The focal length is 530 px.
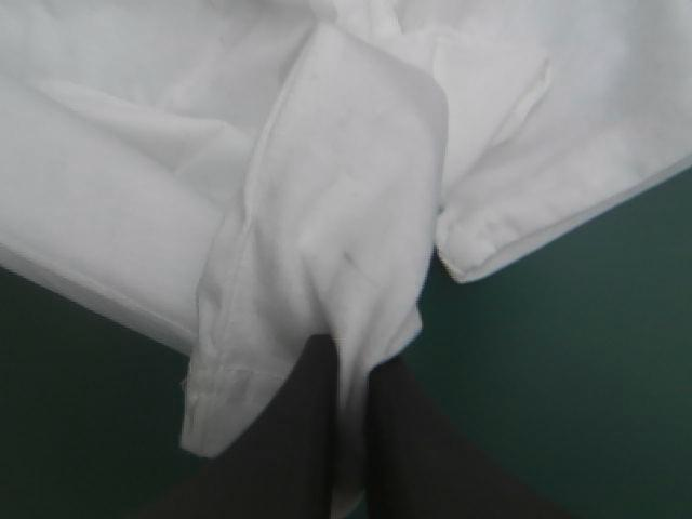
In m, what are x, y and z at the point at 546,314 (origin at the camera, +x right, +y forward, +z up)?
(0.080, 0.212, -0.031)

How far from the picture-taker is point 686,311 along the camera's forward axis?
20.5 centimetres

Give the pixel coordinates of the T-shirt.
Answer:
(346, 216)

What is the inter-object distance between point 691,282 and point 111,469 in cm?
24.9

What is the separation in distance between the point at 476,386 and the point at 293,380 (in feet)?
0.464

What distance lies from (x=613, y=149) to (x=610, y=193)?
0.016 m

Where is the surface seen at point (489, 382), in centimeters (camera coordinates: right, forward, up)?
(5.8, 21.7, -6.0)

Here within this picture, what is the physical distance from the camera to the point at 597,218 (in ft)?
0.675

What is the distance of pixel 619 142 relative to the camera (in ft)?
0.664

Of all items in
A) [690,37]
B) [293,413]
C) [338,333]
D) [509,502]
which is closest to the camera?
[509,502]

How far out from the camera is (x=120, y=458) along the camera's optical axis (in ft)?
0.767

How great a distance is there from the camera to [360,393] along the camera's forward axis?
0.353 ft

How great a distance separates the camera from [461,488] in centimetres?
6.5

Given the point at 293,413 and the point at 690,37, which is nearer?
the point at 293,413

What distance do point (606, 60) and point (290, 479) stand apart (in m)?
0.200

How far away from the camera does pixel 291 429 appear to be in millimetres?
80

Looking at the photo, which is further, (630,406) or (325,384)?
(630,406)

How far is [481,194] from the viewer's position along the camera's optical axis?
20.1 cm
